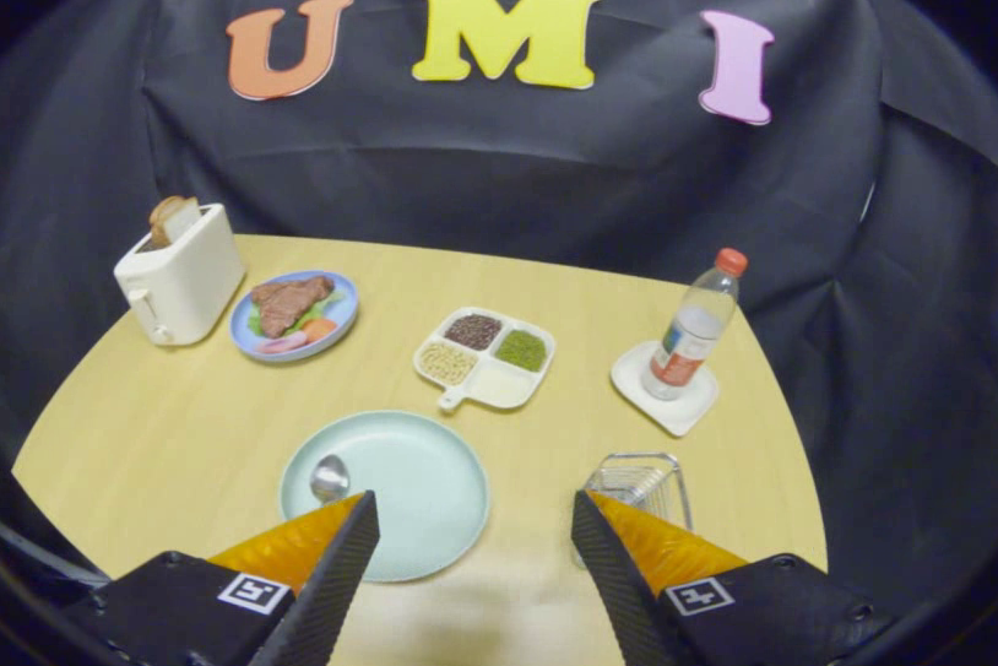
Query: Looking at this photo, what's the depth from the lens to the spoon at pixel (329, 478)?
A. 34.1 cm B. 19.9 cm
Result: A.
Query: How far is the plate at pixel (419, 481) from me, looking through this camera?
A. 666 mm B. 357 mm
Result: B.
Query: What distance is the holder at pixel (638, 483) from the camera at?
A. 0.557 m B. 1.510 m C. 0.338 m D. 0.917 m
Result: C.
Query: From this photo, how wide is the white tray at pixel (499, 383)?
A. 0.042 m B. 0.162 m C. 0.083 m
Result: B.
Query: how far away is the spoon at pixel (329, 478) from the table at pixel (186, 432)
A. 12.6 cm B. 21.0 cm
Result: B.
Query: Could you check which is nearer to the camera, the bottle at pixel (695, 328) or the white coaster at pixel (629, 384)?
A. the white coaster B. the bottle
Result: B.
